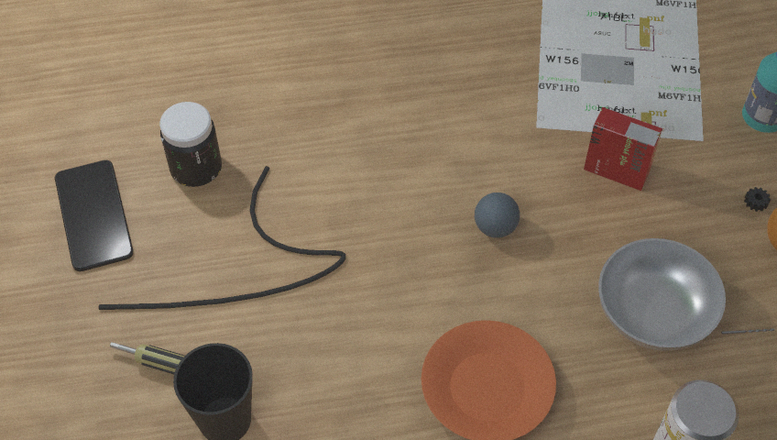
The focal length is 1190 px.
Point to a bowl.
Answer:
(662,294)

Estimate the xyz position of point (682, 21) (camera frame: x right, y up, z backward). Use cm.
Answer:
(39.8, 26.9, -160.9)

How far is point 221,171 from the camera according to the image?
58.03 inches

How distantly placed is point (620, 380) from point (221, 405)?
441 millimetres

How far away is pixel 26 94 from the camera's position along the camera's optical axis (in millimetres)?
1543

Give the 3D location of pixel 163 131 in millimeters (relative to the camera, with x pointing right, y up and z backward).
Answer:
(-263, 103, -1390)

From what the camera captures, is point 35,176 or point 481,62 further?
point 481,62

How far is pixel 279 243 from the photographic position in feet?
4.62

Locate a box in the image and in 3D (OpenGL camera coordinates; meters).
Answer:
(622,148), at (0.278, 0.084, -1.408)

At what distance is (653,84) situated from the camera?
5.080ft

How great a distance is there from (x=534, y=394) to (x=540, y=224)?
0.756ft

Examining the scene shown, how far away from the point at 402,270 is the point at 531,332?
167 mm

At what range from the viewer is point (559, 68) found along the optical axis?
156.4cm

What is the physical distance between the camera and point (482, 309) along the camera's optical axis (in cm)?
136.5

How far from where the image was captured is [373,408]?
1297 mm

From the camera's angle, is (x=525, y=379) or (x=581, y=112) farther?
(x=581, y=112)

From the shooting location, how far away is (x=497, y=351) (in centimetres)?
132.9

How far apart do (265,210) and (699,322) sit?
527mm

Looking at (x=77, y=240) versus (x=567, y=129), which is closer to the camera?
(x=77, y=240)
